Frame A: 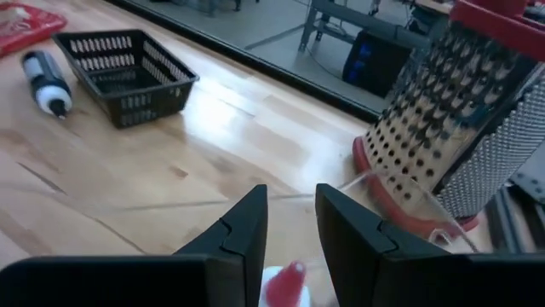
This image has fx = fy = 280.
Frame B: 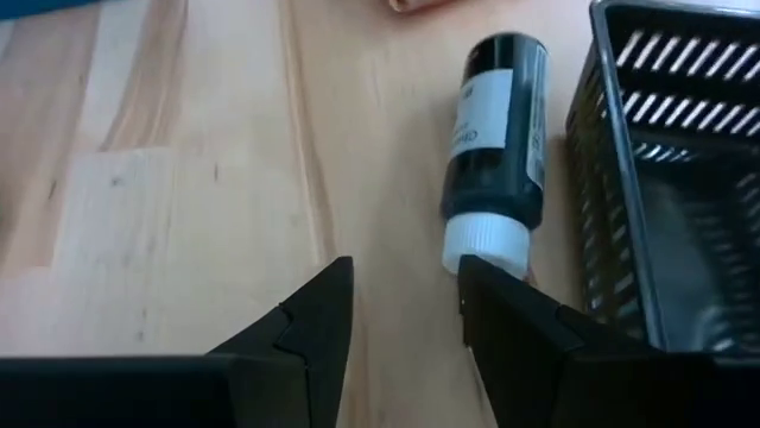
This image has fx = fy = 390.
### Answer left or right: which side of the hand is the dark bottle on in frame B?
right

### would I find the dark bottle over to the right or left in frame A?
left

